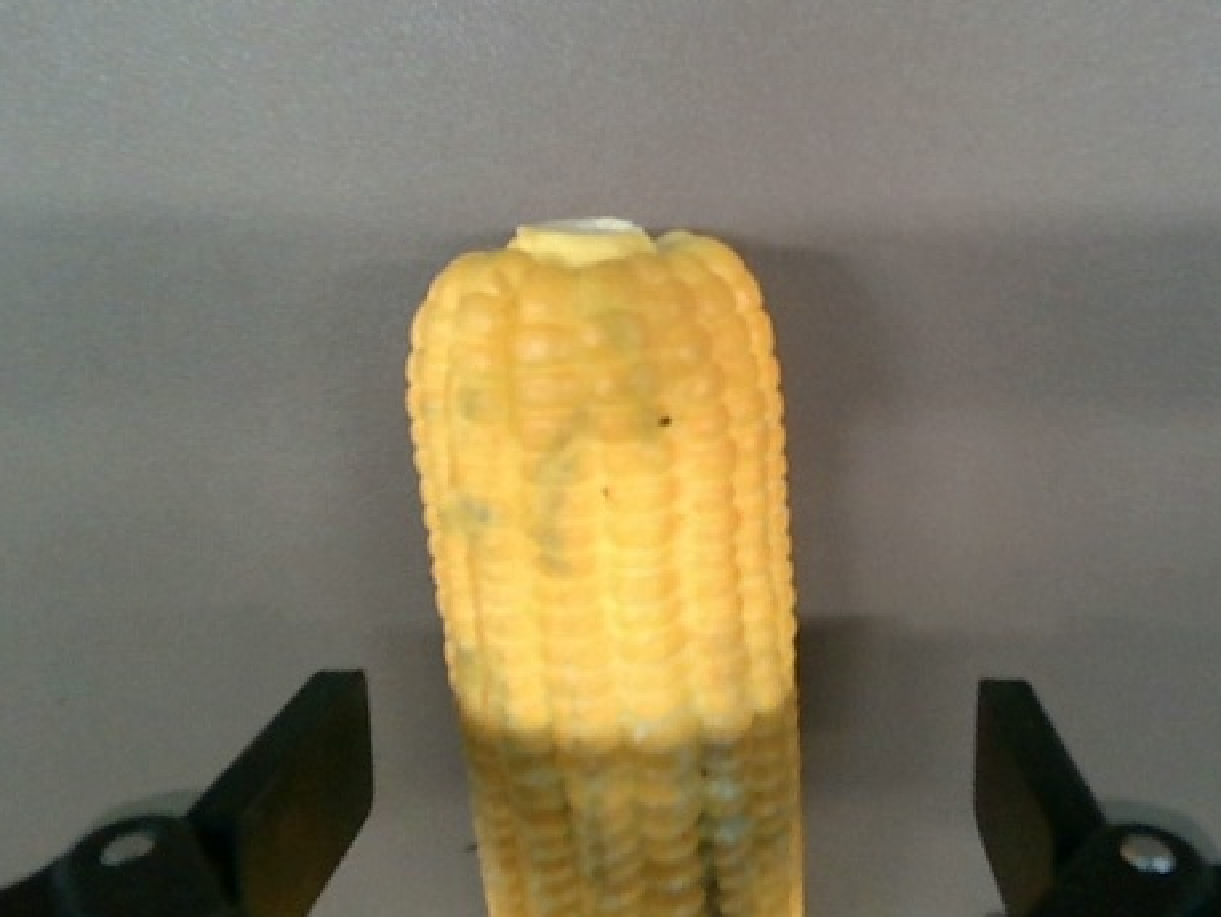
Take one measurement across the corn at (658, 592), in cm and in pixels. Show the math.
Physical span ≈ 4.6 cm
Endpoints: (437, 607), (794, 584)
Span in pixels = √((794 - 437)² + (607 - 584)²) = 358 px
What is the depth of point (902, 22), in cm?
15.3
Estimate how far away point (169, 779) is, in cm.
17.8
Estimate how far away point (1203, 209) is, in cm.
15.7
